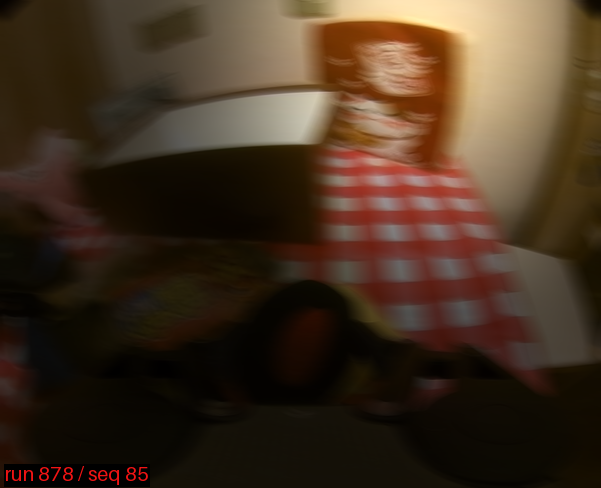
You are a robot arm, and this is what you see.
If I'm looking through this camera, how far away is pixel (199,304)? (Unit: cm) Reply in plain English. Estimated at 23.3 centimetres.
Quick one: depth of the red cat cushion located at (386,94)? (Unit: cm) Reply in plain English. About 34.3 centimetres.
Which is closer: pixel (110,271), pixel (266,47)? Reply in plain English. Closer: pixel (110,271)
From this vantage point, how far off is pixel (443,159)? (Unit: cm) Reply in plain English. Close to 35.9 centimetres.
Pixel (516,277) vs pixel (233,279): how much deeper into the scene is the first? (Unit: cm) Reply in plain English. Something like 34.5 centimetres.
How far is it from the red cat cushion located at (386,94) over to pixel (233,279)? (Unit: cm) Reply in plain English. ~33.0 centimetres
